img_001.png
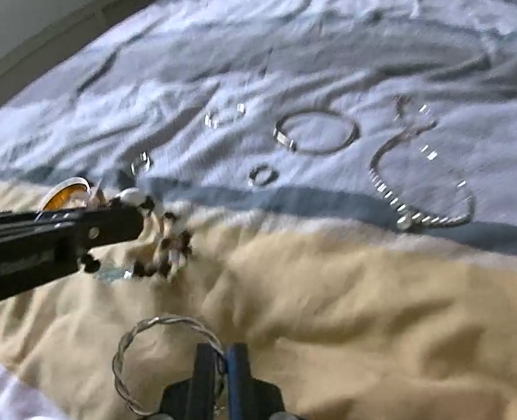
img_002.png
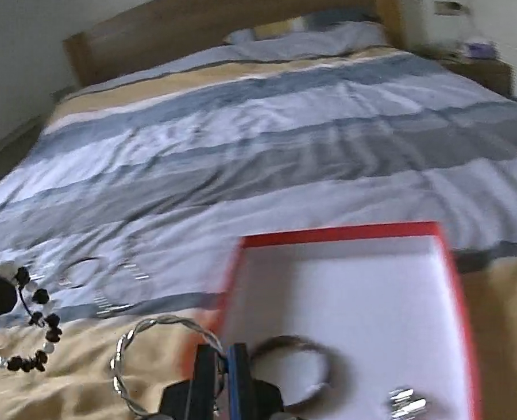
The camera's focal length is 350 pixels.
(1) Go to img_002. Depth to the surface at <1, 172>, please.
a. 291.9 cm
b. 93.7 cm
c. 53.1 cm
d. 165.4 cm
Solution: d. 165.4 cm
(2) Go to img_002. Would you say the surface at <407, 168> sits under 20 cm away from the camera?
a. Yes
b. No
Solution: b. No
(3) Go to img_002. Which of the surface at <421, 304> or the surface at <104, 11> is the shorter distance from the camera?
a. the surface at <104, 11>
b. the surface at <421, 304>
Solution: b. the surface at <421, 304>
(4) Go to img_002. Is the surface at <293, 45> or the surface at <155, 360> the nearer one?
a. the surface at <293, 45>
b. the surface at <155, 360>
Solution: b. the surface at <155, 360>
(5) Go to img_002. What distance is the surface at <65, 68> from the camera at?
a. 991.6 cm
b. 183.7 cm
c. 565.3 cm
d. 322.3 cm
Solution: b. 183.7 cm
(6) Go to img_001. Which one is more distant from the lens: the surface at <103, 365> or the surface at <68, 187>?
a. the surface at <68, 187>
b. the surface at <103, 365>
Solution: a. the surface at <68, 187>
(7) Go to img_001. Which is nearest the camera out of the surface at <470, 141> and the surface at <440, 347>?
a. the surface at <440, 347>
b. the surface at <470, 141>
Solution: a. the surface at <440, 347>
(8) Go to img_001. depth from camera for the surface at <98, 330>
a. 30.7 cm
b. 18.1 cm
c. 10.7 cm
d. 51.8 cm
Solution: b. 18.1 cm
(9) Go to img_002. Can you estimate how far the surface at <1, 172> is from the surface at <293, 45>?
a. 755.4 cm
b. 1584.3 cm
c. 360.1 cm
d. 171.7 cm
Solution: d. 171.7 cm
